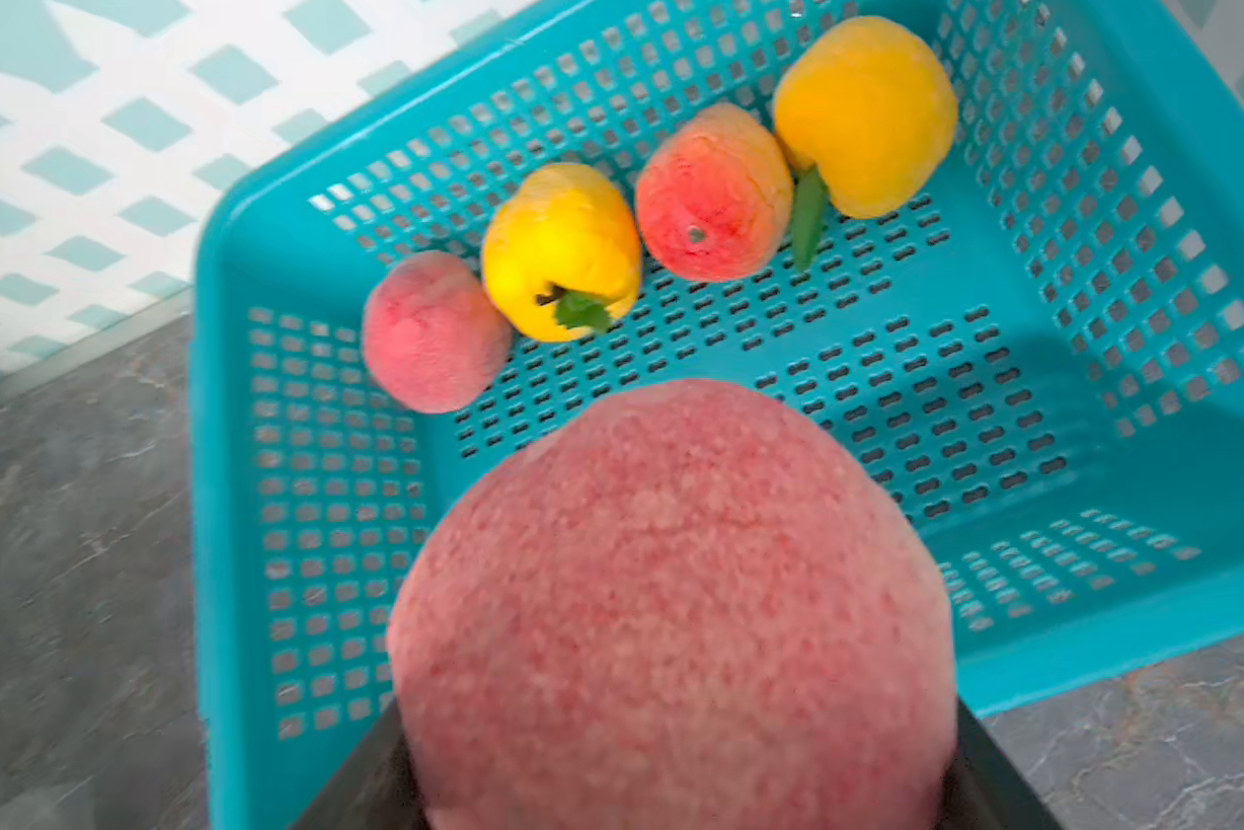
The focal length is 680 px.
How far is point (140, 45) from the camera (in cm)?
33.7
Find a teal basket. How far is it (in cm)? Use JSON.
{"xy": [1092, 353], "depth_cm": 25.0}
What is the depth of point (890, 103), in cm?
26.5
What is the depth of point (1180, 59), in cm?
19.2
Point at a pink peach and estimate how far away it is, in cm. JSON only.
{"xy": [437, 340], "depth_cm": 30.7}
